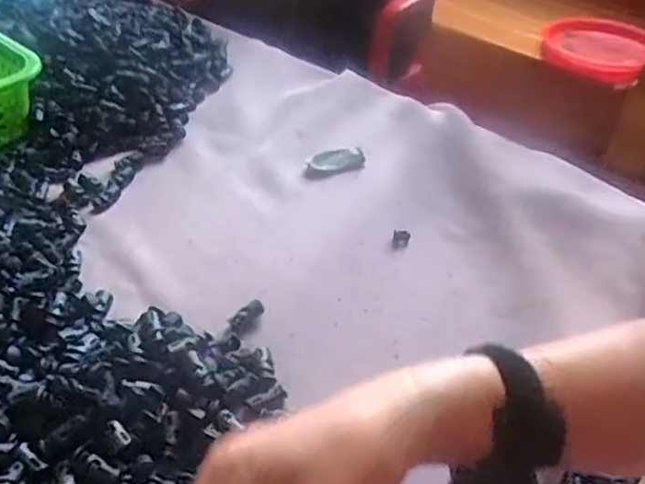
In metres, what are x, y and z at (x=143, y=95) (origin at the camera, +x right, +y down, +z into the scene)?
(-0.189, -0.155, 0.664)

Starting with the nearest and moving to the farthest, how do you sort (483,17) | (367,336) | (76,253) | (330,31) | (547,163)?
(367,336) → (76,253) → (547,163) → (330,31) → (483,17)

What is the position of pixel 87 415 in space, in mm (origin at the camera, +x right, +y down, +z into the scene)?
(-134, 99, 359)

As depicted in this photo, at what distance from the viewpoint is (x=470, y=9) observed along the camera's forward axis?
148.0 centimetres

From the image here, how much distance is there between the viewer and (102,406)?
0.367 m

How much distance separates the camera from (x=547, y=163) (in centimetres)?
61.5

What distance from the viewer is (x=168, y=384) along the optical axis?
39.4 centimetres

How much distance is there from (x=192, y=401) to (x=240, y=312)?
8.8 cm

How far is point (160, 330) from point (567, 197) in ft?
1.210

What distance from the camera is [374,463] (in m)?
0.266

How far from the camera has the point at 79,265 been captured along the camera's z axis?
1.667 ft

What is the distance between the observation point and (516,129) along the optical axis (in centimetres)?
146.7

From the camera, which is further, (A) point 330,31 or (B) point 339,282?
(A) point 330,31

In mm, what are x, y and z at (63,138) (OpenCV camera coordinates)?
(-257, -103, 623)

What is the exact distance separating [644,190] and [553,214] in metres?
1.006

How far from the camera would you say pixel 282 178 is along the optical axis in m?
0.611

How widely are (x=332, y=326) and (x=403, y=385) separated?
0.191 m

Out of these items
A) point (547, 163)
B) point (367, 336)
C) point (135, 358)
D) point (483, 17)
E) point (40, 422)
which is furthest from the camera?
point (483, 17)

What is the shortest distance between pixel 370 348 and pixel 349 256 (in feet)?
0.327

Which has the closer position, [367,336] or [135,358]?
[135,358]

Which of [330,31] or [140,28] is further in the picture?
[330,31]

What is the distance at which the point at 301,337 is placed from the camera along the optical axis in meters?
0.462

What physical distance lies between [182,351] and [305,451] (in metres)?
0.168
